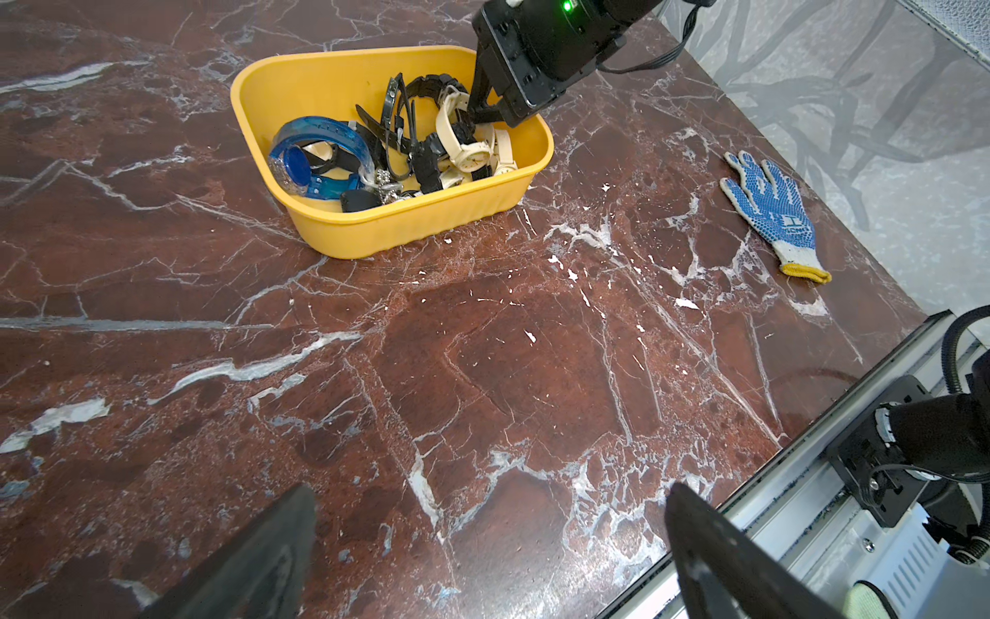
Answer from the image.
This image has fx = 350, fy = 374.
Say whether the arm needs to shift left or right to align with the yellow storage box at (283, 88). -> left
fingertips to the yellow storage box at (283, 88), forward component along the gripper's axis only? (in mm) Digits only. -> 273
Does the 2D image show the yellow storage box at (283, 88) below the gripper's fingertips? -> no
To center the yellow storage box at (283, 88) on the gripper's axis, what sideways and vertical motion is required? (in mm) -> 175 to the left, 111 up
